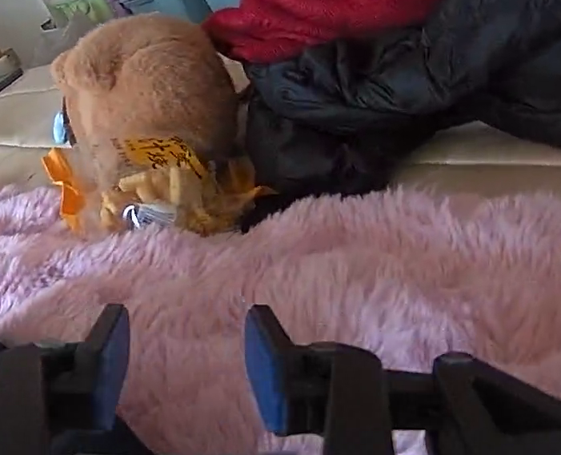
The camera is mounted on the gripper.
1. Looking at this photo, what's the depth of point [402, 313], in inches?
9.0
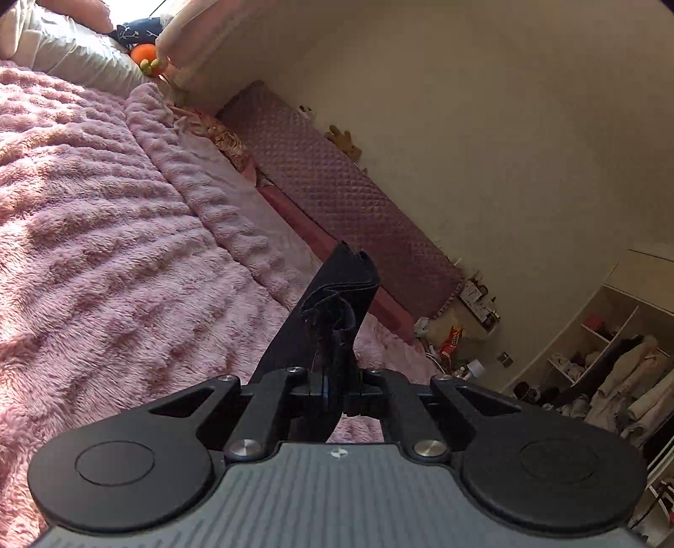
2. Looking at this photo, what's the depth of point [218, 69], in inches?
54.7
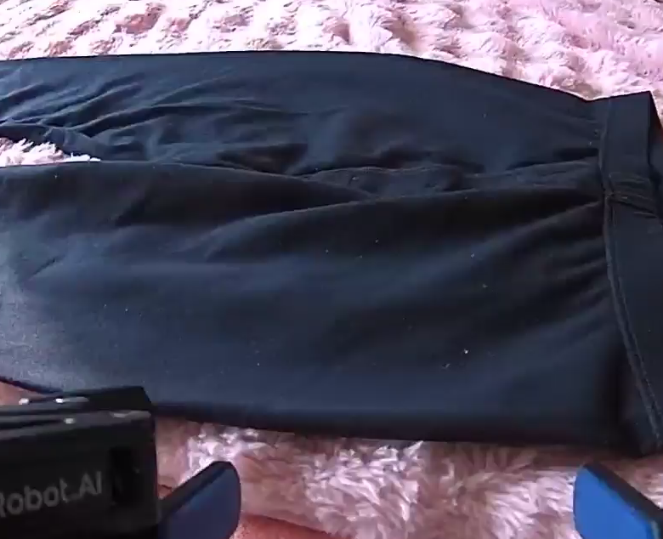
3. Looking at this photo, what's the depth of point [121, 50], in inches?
25.6
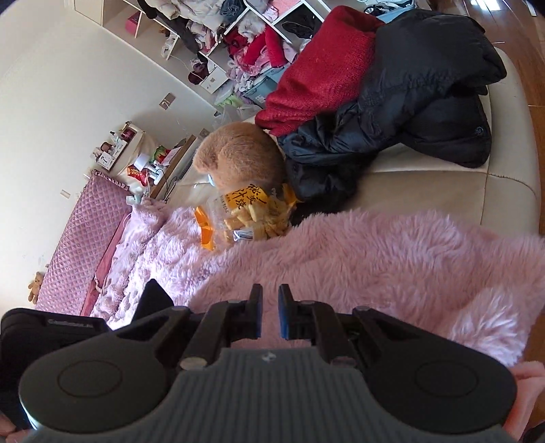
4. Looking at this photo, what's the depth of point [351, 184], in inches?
11.9
